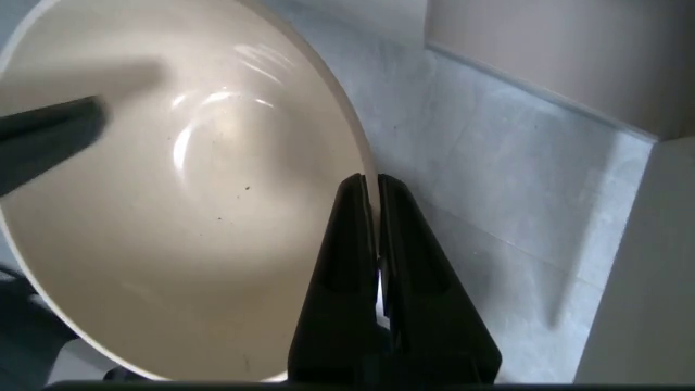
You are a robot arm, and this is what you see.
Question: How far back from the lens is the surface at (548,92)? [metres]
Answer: ~0.570 m.

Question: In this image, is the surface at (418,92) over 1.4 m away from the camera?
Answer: No.

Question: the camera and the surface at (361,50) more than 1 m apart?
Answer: No.

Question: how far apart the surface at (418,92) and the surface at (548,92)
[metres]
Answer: ~0.222 m.

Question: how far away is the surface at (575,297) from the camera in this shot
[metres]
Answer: ~0.663 m.

